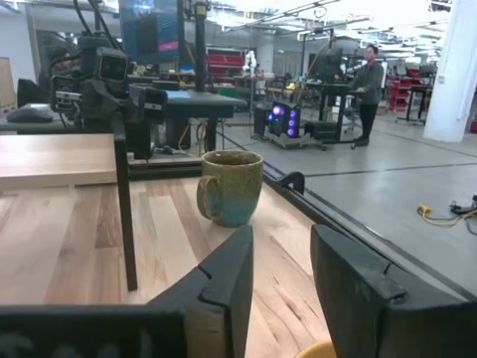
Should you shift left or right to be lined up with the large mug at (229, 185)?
left
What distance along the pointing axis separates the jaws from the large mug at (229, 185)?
about 34.6 cm
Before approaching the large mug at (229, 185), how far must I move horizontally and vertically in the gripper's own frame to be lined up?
left: 4.2 cm, down: 11.9 cm
